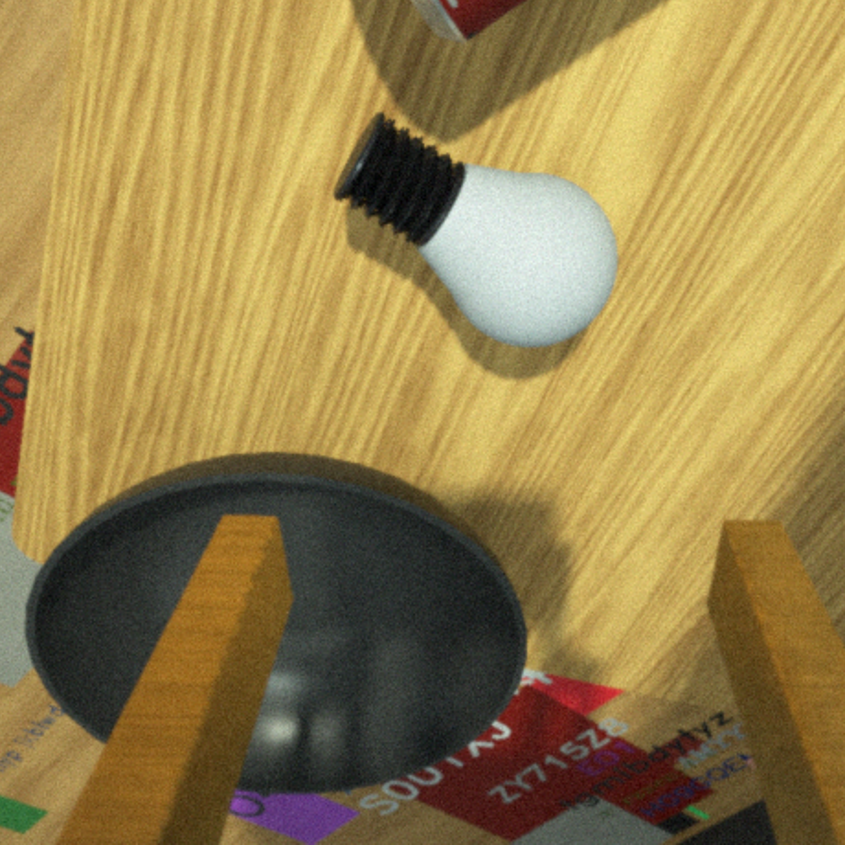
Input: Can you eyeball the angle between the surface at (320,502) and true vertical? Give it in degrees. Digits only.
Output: 86
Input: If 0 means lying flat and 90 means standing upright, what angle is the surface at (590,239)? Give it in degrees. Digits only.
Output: 51
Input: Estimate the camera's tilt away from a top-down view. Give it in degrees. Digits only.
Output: 36
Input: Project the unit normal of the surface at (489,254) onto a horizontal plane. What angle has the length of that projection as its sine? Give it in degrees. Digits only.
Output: 24
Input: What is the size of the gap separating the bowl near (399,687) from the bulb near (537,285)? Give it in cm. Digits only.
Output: 5.6
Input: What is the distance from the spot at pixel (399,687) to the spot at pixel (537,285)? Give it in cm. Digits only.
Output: 20.8
